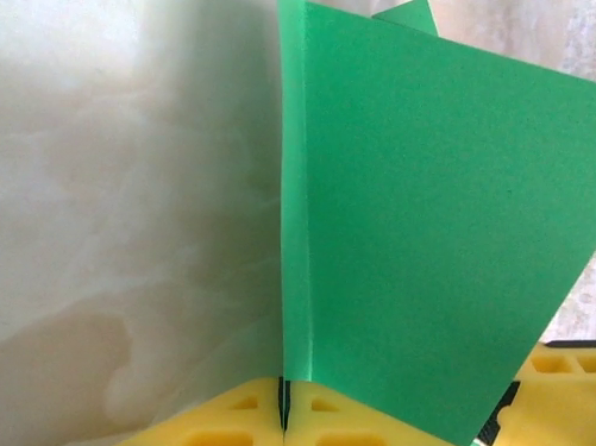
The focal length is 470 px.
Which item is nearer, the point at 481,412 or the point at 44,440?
the point at 44,440

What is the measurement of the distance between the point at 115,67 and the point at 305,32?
3.9 centimetres

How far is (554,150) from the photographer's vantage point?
0.280ft

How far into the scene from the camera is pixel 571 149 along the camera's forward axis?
3.32 inches

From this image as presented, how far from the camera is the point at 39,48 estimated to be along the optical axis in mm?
69

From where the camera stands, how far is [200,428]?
0.070 metres

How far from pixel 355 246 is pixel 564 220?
4.0 cm

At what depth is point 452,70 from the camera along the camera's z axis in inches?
3.44

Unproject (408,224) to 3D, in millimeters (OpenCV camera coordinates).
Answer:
(23, 0, 97)

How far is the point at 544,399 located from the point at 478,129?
0.292ft

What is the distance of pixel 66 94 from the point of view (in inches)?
2.86

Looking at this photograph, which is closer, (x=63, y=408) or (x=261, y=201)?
(x=63, y=408)

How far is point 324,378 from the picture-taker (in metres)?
0.115

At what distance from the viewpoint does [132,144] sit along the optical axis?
8.2 cm

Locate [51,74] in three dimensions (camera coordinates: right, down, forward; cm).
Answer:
(-3.8, -2.3, 7.1)

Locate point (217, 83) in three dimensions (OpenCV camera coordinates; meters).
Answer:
(-0.016, -0.028, 0.094)

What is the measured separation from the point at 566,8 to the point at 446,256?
23.1 centimetres

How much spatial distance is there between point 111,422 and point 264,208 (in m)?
0.054

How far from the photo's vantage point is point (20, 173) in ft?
0.226

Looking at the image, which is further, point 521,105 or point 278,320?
point 278,320
